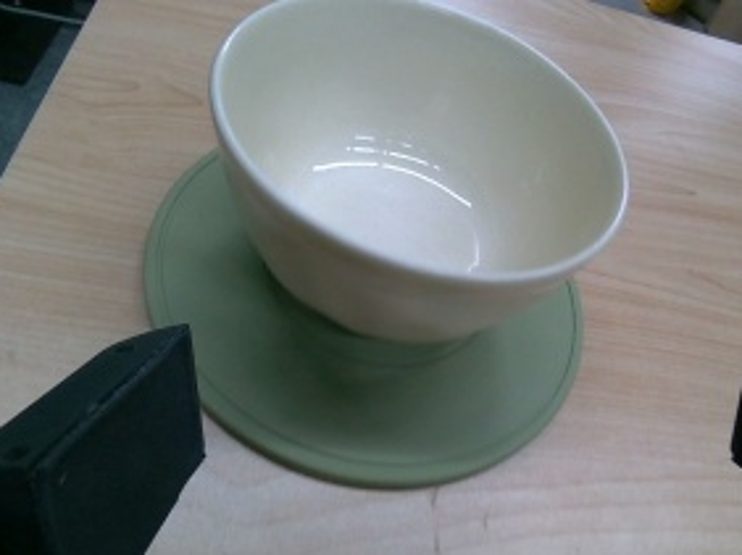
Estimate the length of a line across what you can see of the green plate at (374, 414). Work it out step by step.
Real span: about 14.0 cm
Edge pixels: (147, 271), (549, 419)
Span in the image = sqrt((549 - 147)^2 + (419 - 271)^2) = 428 px
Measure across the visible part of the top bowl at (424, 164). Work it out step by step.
Real span: about 11.6 cm
Edge pixels: (227, 170), (624, 170)
Span in the image = 624 - 227 = 397 px
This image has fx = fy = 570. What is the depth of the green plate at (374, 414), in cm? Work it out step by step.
Distance from the camera = focal length * real span / span in the image = 570 * 14.0 / 428 = 18.6 cm
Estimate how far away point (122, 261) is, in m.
0.19
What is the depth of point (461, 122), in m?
0.22
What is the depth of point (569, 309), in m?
0.22
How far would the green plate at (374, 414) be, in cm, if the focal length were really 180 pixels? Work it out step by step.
Distance from the camera = focal length * real span / span in the image = 180 * 14.0 / 428 = 5.9 cm
